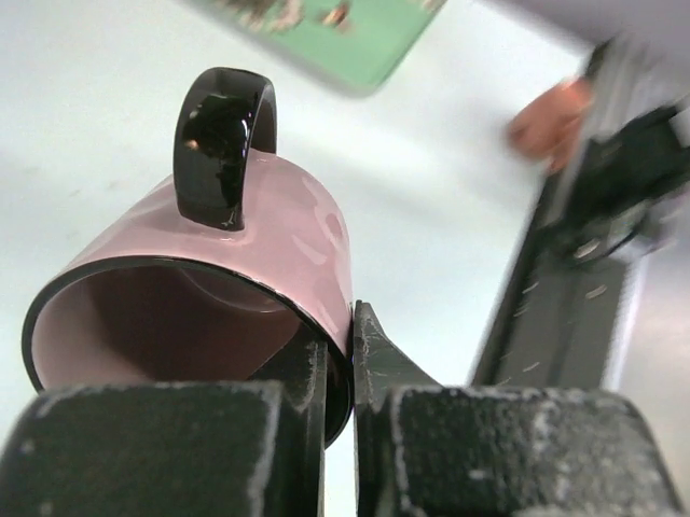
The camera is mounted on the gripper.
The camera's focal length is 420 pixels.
At what distance from the camera does the spot at (431, 304) appear?
Options: 853 mm | 452 mm | 239 mm
=> 452 mm
The spot at (161, 89) is how far from the camera?
Options: 280 mm | 485 mm
=> 485 mm
Tell me if the spot at (421, 284) is farther away than the spot at (447, 63).
Options: No | Yes
=> No
Note to self: check how much farther the spot at (492, 327) is from the camera than the spot at (229, 81).
Options: 205 mm | 617 mm | 118 mm | 356 mm
=> 356 mm
Range to the spot at (266, 191)?
Options: 194 mm | 87 mm | 290 mm | 130 mm
=> 130 mm
